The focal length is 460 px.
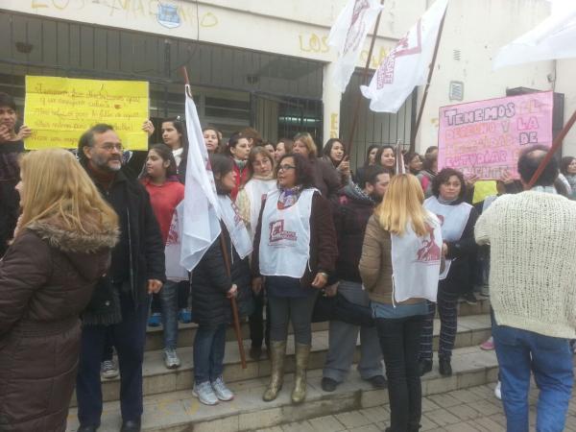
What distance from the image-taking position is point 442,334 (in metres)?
4.19

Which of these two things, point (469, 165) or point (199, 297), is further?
point (469, 165)

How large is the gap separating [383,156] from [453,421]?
8.93 feet

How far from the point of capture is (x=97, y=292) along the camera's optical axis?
8.68 ft

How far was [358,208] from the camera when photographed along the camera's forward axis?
3.69 meters

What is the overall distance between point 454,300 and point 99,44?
22.9 feet

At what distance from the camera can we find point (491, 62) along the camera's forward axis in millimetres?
8906

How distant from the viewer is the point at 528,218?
2508mm

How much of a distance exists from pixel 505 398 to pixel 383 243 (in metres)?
1.17

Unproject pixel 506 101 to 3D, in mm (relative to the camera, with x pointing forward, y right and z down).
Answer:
(4152, 1965, -1032)

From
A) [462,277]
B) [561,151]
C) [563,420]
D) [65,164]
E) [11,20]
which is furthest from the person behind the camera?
[561,151]

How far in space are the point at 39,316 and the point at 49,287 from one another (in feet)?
0.43

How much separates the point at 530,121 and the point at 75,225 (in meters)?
3.66

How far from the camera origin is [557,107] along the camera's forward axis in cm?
945

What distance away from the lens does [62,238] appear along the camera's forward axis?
6.54ft

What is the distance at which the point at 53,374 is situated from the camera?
2.09 meters

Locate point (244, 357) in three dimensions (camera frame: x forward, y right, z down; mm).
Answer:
(3768, -357, 1156)

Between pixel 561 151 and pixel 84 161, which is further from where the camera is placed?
pixel 561 151

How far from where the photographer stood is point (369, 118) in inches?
364

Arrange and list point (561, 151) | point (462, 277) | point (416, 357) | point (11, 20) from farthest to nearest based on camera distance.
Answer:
point (561, 151) → point (11, 20) → point (462, 277) → point (416, 357)

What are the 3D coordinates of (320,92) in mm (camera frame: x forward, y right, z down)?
(7945, 554, -2123)

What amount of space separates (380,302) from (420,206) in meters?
0.70

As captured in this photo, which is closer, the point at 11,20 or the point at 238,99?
the point at 11,20
